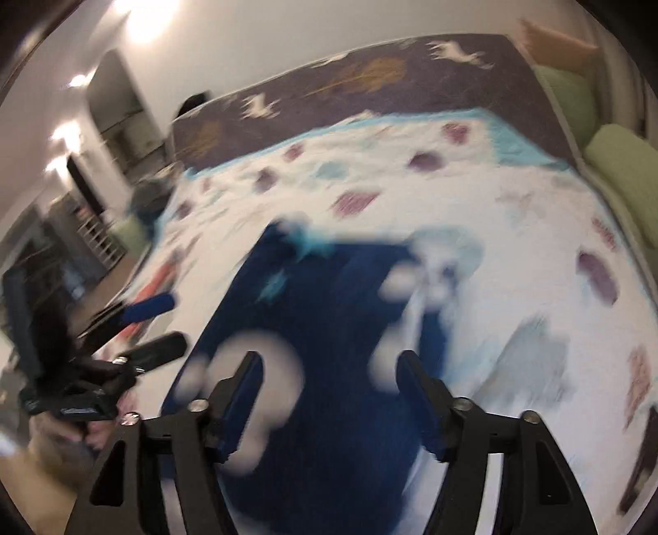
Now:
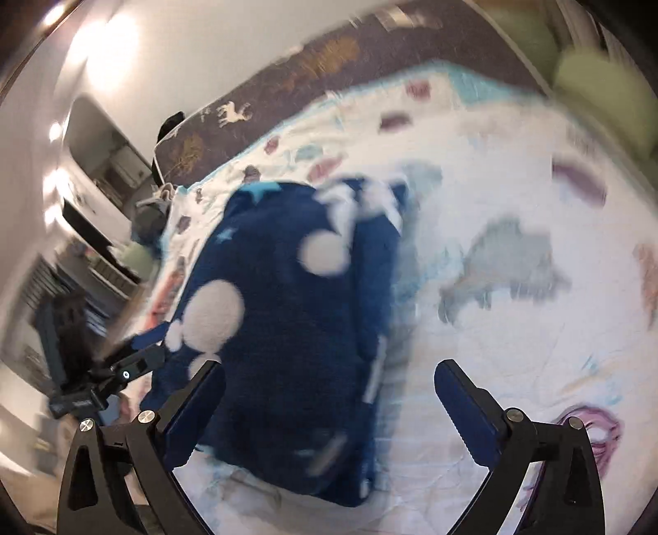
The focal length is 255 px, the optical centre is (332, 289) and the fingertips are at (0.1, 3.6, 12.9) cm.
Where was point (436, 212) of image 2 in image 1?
[473, 295]
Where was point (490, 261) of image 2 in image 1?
[517, 366]
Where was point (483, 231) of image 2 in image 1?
[515, 330]
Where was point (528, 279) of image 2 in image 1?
[543, 389]
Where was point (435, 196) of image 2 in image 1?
[473, 275]
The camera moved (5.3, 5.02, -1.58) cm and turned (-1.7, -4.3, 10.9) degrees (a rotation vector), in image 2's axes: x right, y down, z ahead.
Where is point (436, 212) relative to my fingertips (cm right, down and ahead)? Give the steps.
In image 1: (473, 295)
Lens distortion: too large to triangulate
Depth ≈ 23.1 cm
Right of the camera ≈ 10.4 cm
Down from the camera ≈ -7.6 cm
Offset = (right, down, depth) - fingertips = (10.4, -7.6, 23.1) - (0.1, 3.6, 12.9) = (10.3, -11.2, 10.2) cm
Is that point where the fingertips would close? no
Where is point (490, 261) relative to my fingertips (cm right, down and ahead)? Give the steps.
In image 1: (517, 366)
Lens distortion: too large to triangulate
Depth ≈ 17.6 cm
Right of the camera ≈ 12.8 cm
Down from the camera ≈ -2.3 cm
Offset = (right, down, depth) - fingertips = (12.8, -2.3, 17.6) - (0.1, 3.6, 12.9) = (12.7, -5.9, 4.7) cm
Is that point where the fingertips would close? no
